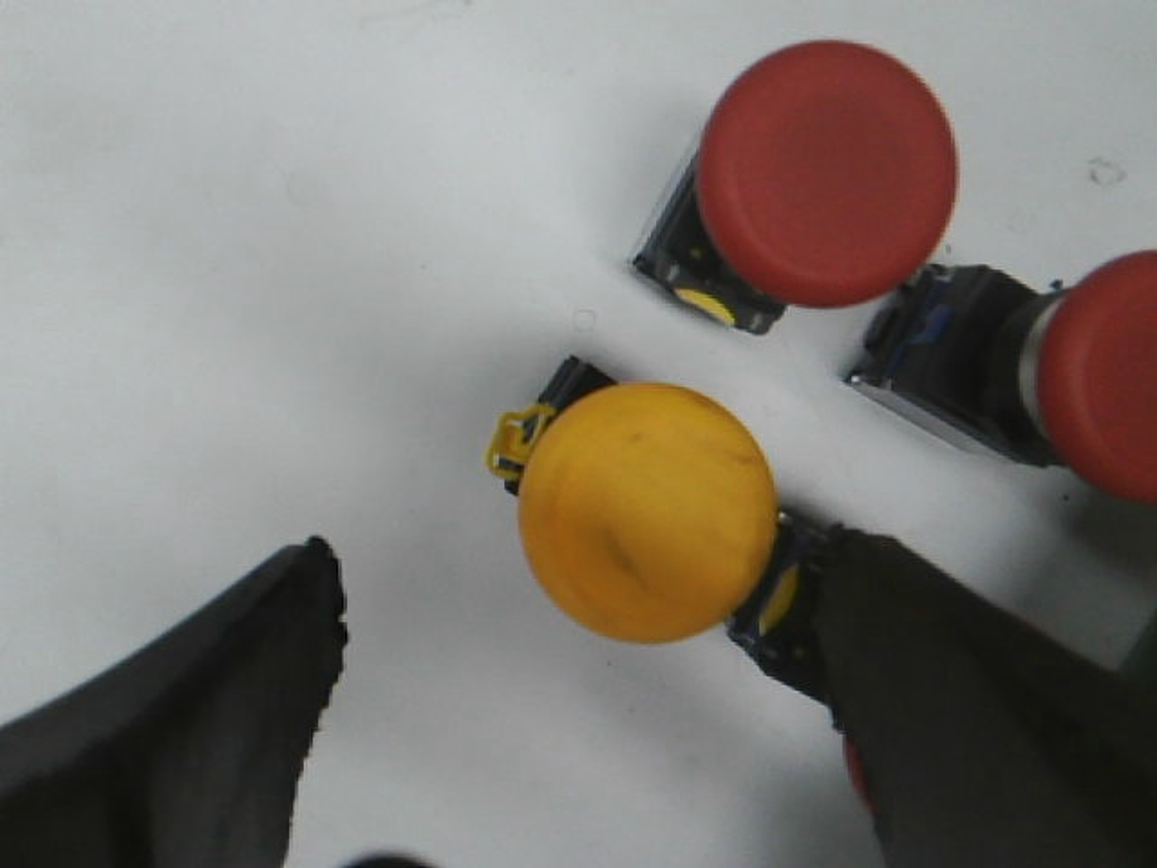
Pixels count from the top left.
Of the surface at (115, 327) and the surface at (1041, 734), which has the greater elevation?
the surface at (1041, 734)
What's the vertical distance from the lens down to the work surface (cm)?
20.2 centimeters
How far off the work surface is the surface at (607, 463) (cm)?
7.5 centimeters
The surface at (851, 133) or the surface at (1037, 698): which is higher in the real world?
the surface at (1037, 698)
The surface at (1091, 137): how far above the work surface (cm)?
0.0 centimeters
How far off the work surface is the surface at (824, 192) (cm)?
7.5 centimeters
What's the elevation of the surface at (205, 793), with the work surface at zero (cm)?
12.1 centimeters
